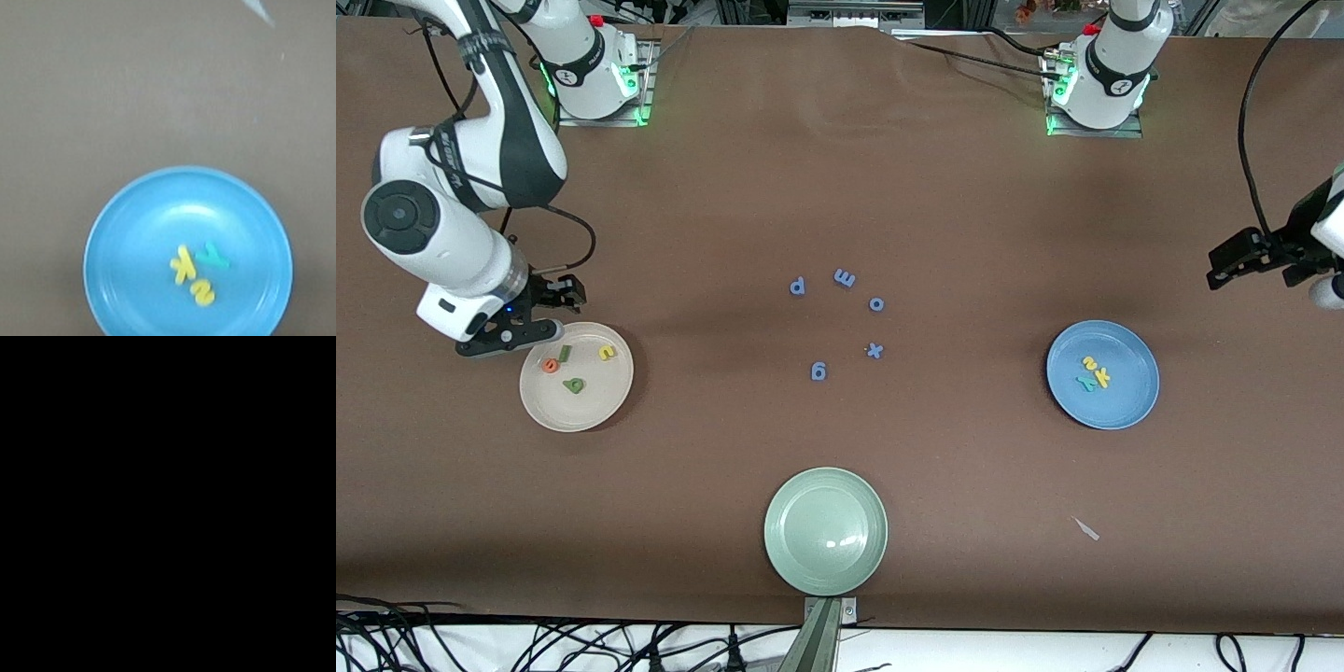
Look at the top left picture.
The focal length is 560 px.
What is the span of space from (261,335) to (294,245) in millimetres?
93

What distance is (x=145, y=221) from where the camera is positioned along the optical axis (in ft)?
1.786

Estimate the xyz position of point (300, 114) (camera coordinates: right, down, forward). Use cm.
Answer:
(12.9, -5.1, 54.2)

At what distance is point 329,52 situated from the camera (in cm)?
54.1

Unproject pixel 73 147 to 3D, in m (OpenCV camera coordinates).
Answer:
(-0.091, -0.019, 0.559)

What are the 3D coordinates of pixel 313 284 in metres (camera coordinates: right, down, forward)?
(0.145, 0.116, 0.540)

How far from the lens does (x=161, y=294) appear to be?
54.3cm

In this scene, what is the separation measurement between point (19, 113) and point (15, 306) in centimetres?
19.0

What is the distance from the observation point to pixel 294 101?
21.38 inches

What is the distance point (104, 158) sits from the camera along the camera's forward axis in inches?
21.90

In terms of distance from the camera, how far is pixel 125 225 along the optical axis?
0.543 m

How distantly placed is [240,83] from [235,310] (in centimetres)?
22.1

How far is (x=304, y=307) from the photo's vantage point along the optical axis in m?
0.541

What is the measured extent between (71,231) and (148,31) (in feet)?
0.681

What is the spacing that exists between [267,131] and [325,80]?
74mm

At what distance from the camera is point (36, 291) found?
561 mm

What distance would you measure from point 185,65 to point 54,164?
0.524 feet

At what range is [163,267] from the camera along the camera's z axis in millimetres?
543
